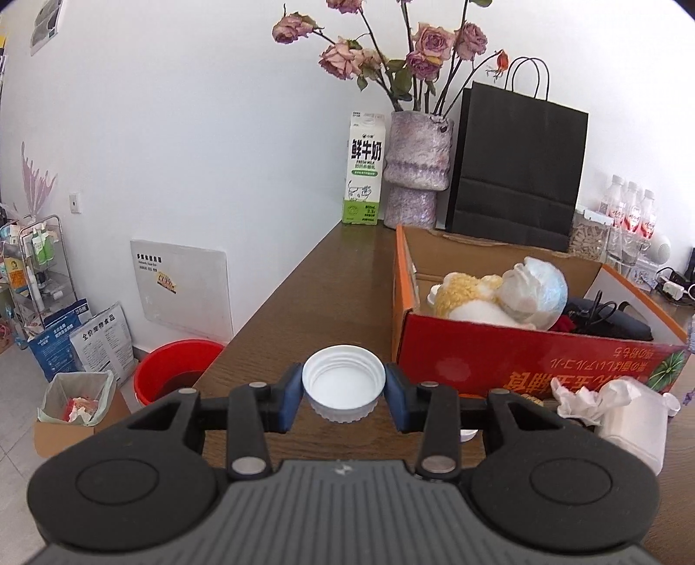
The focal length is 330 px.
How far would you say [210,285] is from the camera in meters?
0.94

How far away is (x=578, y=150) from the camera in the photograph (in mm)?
464

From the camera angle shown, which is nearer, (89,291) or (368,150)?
(368,150)

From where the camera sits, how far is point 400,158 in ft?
1.86

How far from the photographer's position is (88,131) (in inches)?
31.88

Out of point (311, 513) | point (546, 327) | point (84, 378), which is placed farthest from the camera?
point (84, 378)

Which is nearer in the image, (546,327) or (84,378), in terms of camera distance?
(546,327)

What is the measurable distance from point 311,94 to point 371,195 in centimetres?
29.6

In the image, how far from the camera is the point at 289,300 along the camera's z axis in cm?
35.7

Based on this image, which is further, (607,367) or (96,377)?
(96,377)

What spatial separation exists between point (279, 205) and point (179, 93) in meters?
0.46

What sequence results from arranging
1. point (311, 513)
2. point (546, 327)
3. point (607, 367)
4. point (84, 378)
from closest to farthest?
point (311, 513) < point (607, 367) < point (546, 327) < point (84, 378)

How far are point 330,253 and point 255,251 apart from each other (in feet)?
1.40

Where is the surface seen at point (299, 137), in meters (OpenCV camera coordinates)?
(-0.109, -0.364, 0.704)

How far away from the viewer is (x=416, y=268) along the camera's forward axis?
0.42 m

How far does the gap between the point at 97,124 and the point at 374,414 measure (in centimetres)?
127.6

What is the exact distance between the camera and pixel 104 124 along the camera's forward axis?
0.79 metres

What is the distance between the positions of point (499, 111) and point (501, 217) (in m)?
0.21

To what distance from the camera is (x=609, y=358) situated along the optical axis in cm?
19.3

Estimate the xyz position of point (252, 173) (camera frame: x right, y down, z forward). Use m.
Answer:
(-0.237, -0.301, 0.768)

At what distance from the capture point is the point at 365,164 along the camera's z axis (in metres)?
0.61

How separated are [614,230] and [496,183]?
29.7 cm

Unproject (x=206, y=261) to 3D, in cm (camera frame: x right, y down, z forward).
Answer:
(-41.5, -8.8, 91.0)
